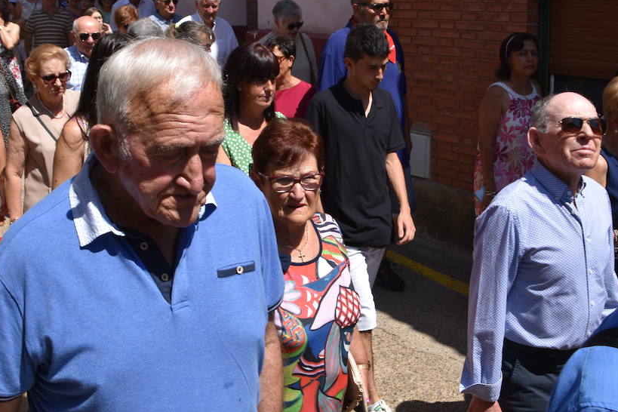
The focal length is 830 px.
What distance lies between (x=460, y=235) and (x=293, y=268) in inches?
172

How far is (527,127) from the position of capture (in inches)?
190

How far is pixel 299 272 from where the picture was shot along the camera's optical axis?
8.99 ft

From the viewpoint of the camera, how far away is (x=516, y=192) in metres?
2.86

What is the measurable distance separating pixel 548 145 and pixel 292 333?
3.71ft

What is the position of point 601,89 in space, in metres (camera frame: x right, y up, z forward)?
(2.22, 0.88, 6.16)

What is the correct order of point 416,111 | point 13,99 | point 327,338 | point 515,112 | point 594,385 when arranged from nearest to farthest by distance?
point 594,385
point 327,338
point 515,112
point 13,99
point 416,111

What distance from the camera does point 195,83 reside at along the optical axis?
174 cm

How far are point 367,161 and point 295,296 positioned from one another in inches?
69.5

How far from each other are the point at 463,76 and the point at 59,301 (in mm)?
5575

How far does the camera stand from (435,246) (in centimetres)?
706

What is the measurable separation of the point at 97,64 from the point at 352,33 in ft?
4.91

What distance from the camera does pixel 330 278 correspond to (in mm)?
2773

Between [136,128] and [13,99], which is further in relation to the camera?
[13,99]

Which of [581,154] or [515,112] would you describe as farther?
[515,112]

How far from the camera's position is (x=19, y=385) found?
5.78 ft

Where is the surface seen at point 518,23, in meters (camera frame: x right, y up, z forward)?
(1.63, 1.42, 6.28)

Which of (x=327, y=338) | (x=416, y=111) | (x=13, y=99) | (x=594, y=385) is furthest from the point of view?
(x=416, y=111)

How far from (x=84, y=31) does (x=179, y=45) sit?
473 cm

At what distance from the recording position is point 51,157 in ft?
13.7

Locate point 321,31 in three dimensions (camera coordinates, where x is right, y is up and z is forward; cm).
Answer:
(14, 191, 898)

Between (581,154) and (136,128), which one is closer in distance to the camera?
(136,128)

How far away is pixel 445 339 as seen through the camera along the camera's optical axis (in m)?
5.11
